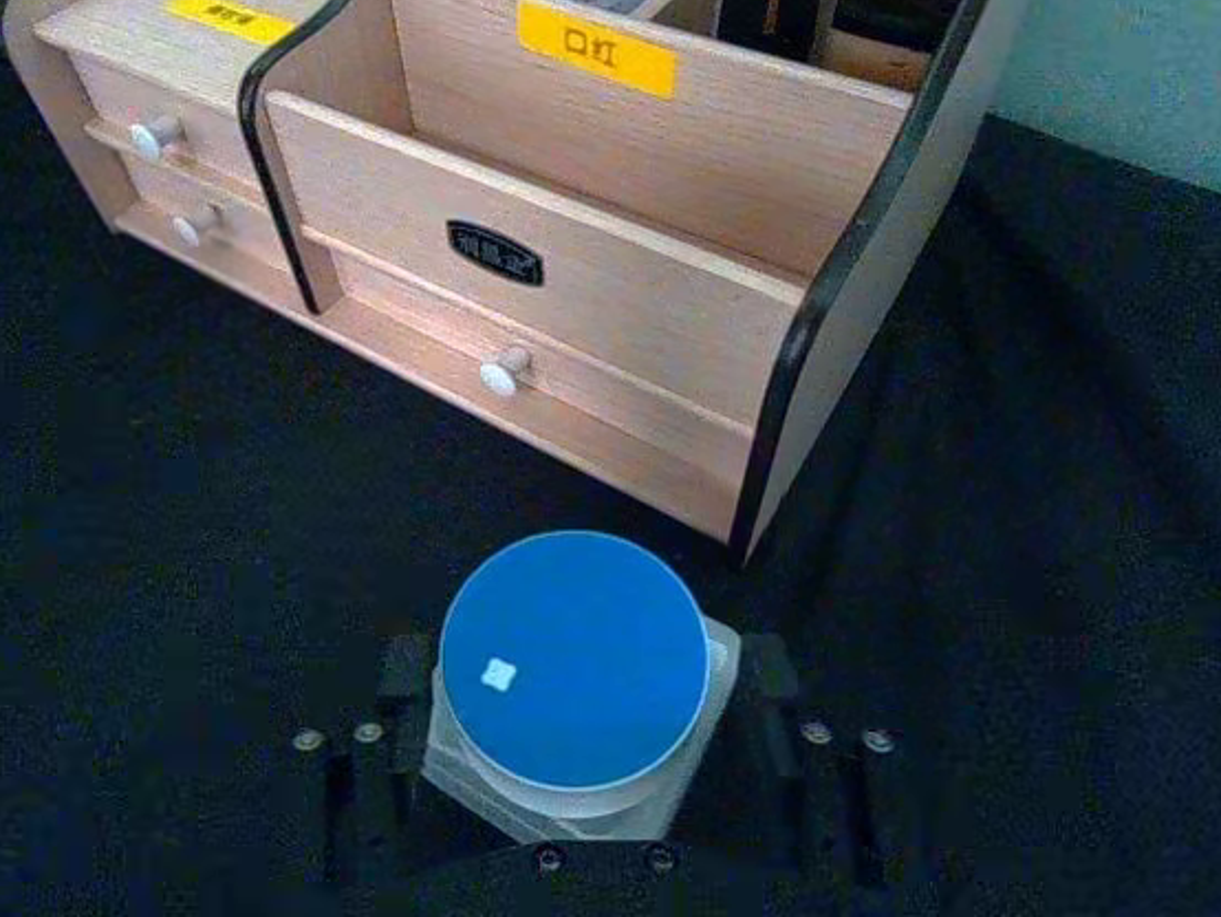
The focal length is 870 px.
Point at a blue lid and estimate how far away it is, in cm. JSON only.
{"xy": [574, 653], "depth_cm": 14.8}
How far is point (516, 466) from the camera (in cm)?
26.7
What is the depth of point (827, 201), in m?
0.226
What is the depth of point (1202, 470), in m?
0.249
